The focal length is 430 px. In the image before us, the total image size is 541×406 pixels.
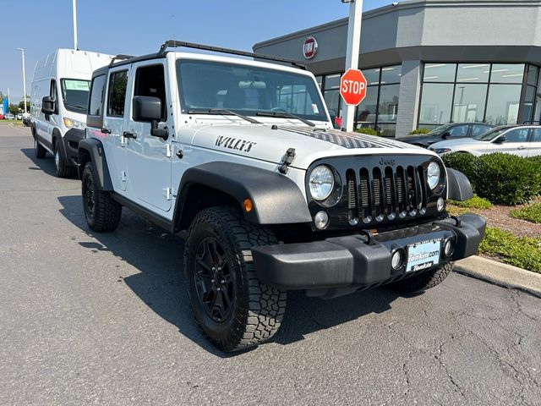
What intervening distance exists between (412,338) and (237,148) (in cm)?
184

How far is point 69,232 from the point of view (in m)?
5.57

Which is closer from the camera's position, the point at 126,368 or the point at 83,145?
the point at 126,368

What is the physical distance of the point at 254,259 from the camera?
2406mm

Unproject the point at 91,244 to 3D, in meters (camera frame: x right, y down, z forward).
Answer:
(-2.14, 0.49, 5.14)

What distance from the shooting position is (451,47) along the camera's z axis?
56.9ft

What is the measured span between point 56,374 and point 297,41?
73.9ft

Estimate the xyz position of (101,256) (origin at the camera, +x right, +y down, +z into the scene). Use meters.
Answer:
(-1.83, 0.58, 4.65)

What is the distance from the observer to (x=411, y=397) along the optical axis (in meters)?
2.45

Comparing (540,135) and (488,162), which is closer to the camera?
(488,162)

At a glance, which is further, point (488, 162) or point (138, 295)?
point (488, 162)

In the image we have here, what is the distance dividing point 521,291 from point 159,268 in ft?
11.4

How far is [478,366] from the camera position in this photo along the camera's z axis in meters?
2.78

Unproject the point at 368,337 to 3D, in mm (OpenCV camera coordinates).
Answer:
(710, 966, 3104)

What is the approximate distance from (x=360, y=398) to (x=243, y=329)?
2.54 feet

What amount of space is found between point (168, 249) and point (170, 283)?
1.06m

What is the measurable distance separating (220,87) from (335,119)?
1.59 meters

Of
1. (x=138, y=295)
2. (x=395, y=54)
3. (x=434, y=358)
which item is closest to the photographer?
(x=434, y=358)

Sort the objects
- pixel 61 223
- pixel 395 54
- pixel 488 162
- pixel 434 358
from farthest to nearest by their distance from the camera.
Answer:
pixel 395 54, pixel 488 162, pixel 61 223, pixel 434 358

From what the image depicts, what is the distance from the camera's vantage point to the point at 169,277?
408 centimetres

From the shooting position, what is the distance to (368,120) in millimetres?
21203

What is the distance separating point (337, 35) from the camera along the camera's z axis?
2014 cm

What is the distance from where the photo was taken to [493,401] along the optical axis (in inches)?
96.0
